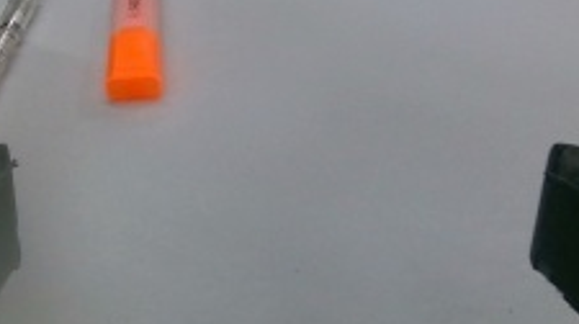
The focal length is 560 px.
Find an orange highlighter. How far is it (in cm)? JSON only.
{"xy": [135, 68], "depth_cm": 24.1}
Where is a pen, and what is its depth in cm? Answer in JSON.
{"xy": [24, 1], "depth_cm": 30.5}
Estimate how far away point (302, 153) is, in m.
0.216
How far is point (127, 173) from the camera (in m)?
0.206
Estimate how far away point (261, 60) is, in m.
0.270
